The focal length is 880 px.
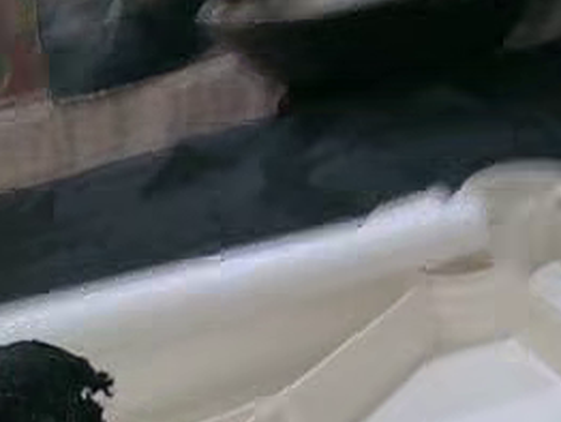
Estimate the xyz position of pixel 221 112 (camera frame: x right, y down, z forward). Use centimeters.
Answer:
(-7.2, -11.6, 107.5)

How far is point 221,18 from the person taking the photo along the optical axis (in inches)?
32.77

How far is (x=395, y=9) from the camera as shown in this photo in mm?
731

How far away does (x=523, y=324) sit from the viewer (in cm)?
36.5

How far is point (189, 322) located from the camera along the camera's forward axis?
36.4 centimetres

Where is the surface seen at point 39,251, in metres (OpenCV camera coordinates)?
(-0.161, 0.028, 0.585)

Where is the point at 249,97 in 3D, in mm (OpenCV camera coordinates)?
(-39, -135, 1078)

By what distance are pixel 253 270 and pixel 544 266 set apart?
0.419ft

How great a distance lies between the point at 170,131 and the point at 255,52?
0.898ft

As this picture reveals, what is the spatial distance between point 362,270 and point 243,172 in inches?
11.23

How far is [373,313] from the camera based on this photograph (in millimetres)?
366

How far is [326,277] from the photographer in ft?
1.214

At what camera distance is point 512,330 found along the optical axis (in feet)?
1.195

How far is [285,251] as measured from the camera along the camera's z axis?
0.381 m

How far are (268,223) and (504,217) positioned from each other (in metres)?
0.180

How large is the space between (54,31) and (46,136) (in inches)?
4.72

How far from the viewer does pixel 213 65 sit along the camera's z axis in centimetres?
106.3
